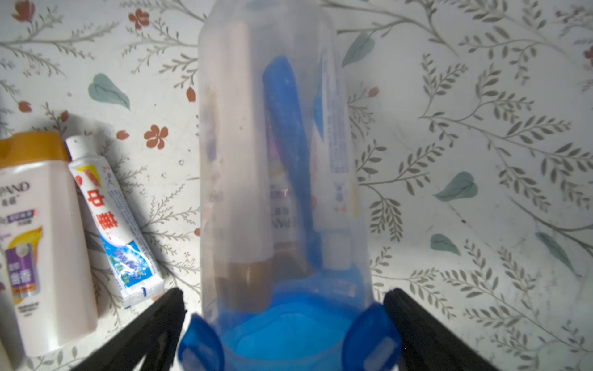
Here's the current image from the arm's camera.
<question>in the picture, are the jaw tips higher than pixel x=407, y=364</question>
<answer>yes</answer>
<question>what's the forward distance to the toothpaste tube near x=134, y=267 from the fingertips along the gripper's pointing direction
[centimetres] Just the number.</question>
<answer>3.2</answer>
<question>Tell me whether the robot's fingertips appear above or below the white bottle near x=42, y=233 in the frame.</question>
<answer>below</answer>
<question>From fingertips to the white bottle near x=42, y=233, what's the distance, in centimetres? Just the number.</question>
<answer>14.1</answer>
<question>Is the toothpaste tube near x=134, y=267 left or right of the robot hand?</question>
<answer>left</answer>
